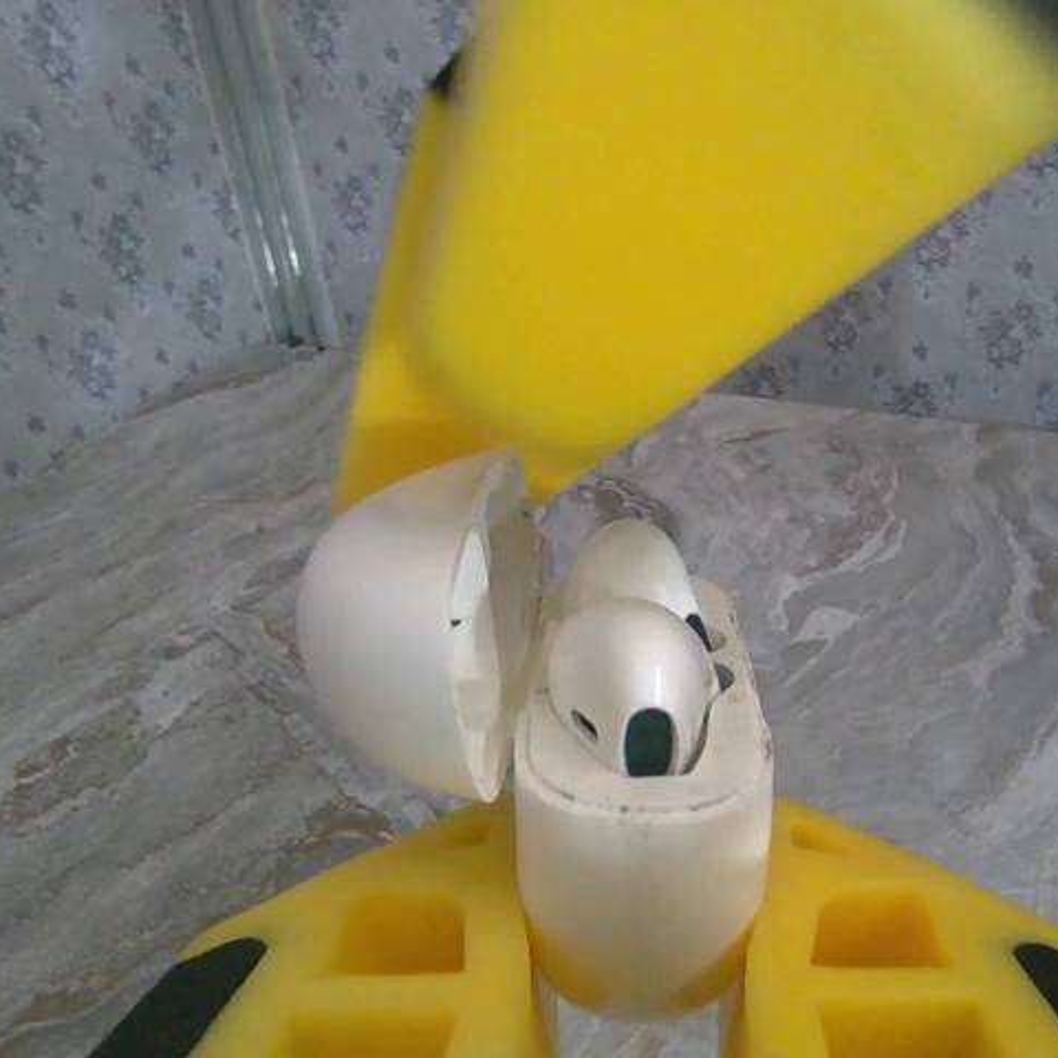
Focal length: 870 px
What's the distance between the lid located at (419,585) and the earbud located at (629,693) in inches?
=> 0.7
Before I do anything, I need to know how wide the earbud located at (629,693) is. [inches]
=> 0.5
